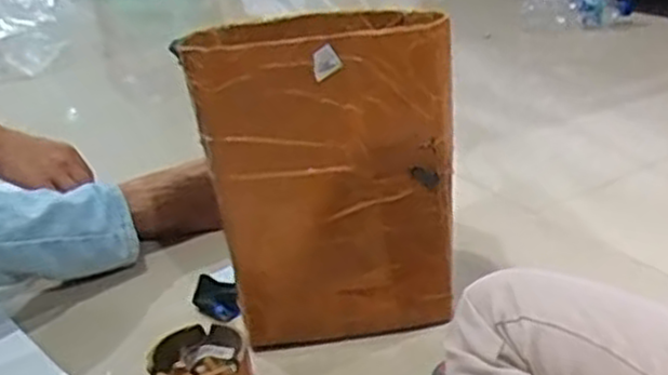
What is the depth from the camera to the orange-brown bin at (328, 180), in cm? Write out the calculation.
Edges: (306, 13), (306, 345)
Actual size parallel to the image plane: about 30.7 cm
Apparent size = 345 - 13 = 332 px
Focal length: about 810 px
Distance = focal length * actual size / apparent size = 810 * 30.7 / 332 = 74.9 cm
